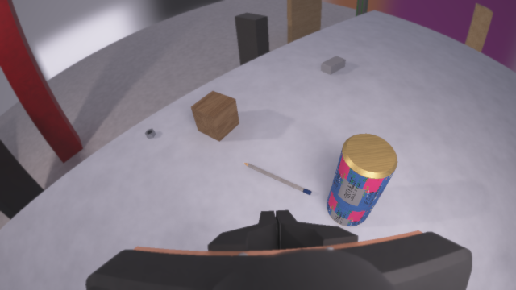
Operator: How far do the fingertips need to slide left or right to match up with the nut at (150, 133)?
A. left 23.7 centimetres
B. right 23.7 centimetres
Robot: A
Operator: Pixel (478, 225): nearer than 70 centimetres to the end effector's fingertips?
A. Yes
B. No
Robot: A
Operator: In this image, how far are the gripper's fingertips from the pencil at (279, 179)?
A. 10.5 centimetres
B. 21.7 centimetres
Robot: B
Operator: If we only count the gripper's forward direction, how far is the cube at (215, 115) from the fingertips?
A. 6.4 centimetres
B. 12.7 centimetres
C. 25.3 centimetres
Robot: C
